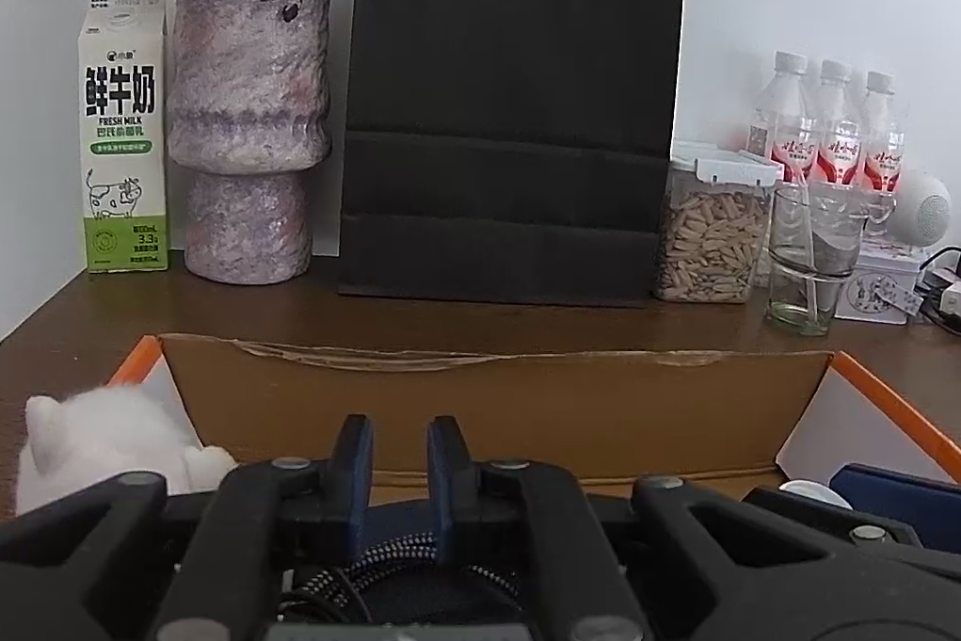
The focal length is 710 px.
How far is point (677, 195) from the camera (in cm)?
54.1
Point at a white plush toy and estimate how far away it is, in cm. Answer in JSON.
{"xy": [107, 443], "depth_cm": 14.6}
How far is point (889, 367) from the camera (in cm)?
45.4
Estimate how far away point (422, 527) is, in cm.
23.8
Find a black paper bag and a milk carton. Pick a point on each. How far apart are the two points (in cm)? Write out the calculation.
Black paper bag: at (512, 90), depth ≈ 51.7 cm
Milk carton: at (123, 147), depth ≈ 54.0 cm
Difference across the image ≈ 31.3 cm
Depth difference = 54.0 - 51.7 = 2.3 cm
Total distance = √(difference across the image² + depth difference²) = √(31.3² + 2.3²) = 31.4 cm
